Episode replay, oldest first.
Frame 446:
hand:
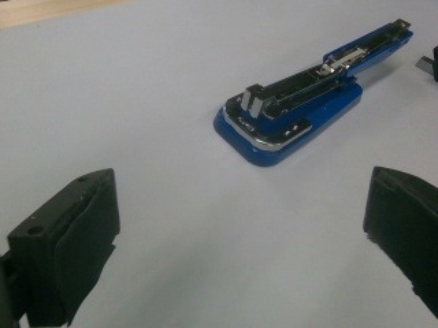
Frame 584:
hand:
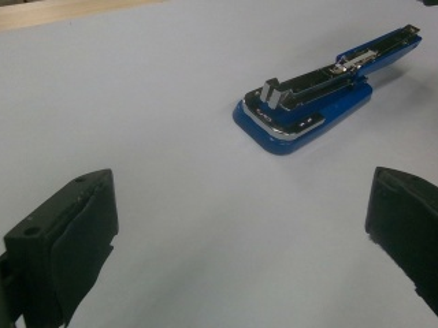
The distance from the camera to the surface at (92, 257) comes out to 0.080 meters.
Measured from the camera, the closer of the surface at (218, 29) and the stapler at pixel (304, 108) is the stapler at pixel (304, 108).
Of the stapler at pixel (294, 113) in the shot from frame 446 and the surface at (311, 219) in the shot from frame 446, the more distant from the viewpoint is the stapler at pixel (294, 113) in the shot from frame 446.
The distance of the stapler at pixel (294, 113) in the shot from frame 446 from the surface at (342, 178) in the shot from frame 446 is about 0.056 meters.
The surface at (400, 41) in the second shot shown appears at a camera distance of 0.283 meters.
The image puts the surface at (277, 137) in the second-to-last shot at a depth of 0.198 meters.
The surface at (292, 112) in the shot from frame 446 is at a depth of 0.213 meters.
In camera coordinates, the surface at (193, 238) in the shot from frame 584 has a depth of 0.166 meters.
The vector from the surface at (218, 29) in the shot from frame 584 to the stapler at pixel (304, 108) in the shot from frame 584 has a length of 0.160 meters.
